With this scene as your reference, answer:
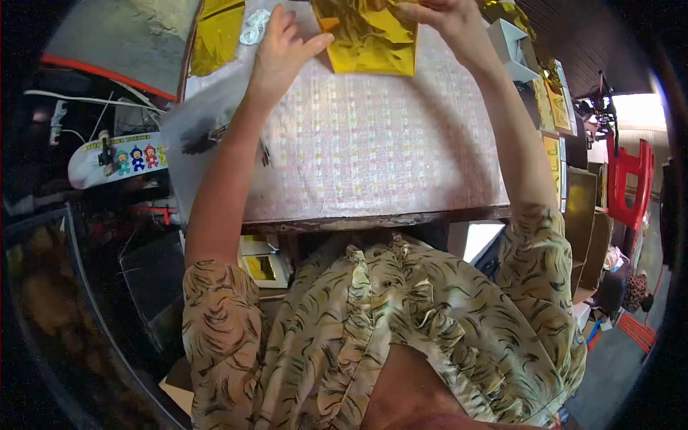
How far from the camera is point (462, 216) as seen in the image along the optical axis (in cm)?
36.1

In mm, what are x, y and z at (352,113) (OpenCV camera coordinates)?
(22, -166, 338)

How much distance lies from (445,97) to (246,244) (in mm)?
923

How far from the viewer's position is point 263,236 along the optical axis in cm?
87.0

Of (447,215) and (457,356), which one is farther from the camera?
(447,215)

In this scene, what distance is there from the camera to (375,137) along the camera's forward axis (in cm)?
34.5

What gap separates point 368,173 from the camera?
35.2 cm

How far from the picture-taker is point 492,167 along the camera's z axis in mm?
343

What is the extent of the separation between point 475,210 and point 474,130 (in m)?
0.151

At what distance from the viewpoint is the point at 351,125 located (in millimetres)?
342

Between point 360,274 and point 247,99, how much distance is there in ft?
0.835

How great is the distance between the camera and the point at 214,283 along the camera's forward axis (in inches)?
8.50

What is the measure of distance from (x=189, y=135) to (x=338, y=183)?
294 millimetres

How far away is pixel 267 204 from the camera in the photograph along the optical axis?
35.4 centimetres

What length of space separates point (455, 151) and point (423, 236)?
0.199 metres

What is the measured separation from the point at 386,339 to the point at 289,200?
0.254 m

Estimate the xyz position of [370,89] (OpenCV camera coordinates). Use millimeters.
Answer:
(52, -211, 330)

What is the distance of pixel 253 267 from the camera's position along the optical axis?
2.980 ft

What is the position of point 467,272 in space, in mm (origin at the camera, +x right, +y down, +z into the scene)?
(158, 72, 234)

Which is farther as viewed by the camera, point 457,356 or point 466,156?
point 466,156
